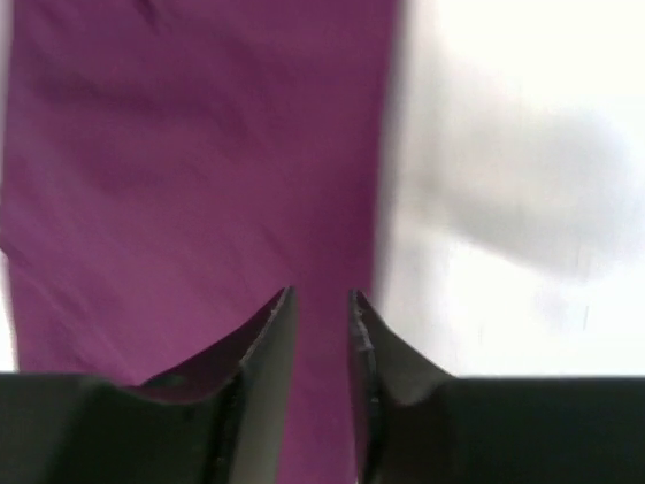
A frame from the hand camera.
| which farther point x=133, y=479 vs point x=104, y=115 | Point x=104, y=115. |
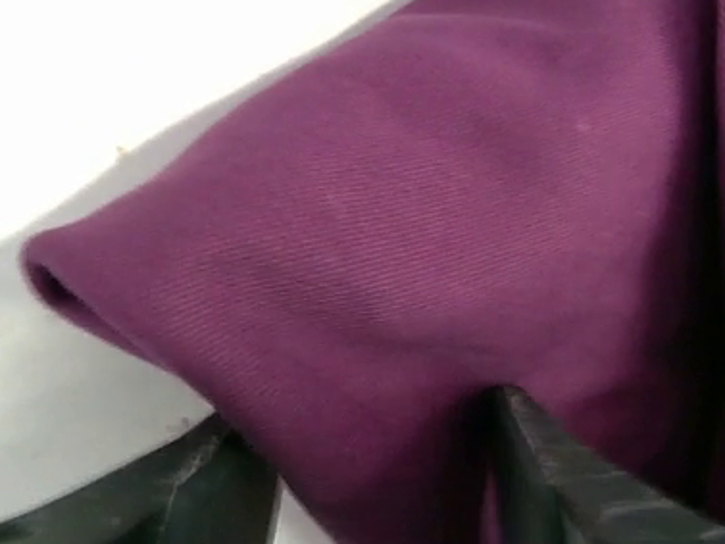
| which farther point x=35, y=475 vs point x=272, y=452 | Point x=35, y=475. |
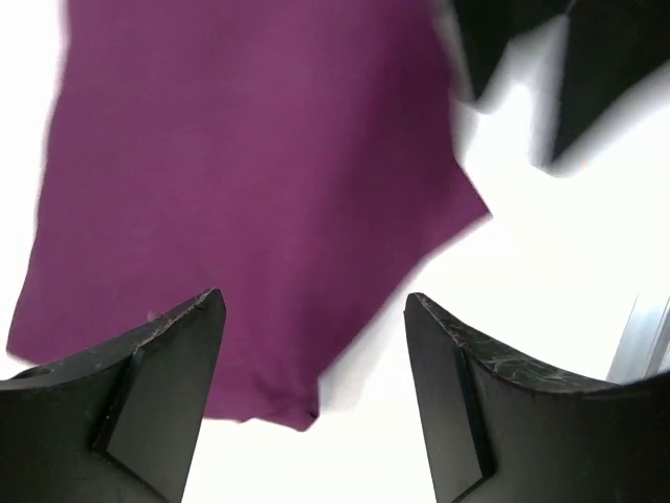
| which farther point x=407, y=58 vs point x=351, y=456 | Point x=351, y=456. |
